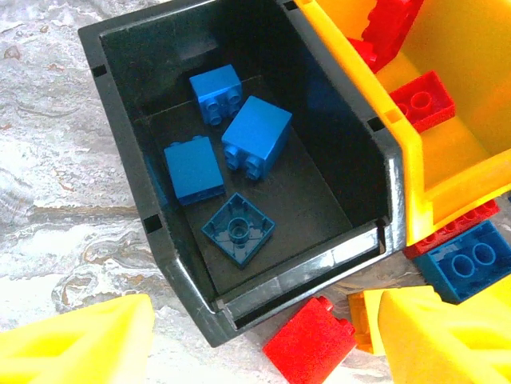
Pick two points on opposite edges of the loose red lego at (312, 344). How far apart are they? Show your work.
Real size ≈ 3.2 cm
Endpoints: (288, 320), (335, 367)
Size in pixels = √((335 - 288)² + (367 - 320)²) = 66 px
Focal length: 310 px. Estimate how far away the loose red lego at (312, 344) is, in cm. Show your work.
Depth = focal length · real size / size in pixels = 310 · 3.2 / 66 = 15.0 cm
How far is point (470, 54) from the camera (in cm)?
21.3
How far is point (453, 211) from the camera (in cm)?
18.0
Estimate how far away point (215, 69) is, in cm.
21.8
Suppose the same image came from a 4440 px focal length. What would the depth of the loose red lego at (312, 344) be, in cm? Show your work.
Depth = focal length · real size / size in pixels = 4440 · 3.2 / 66 = 215.3 cm
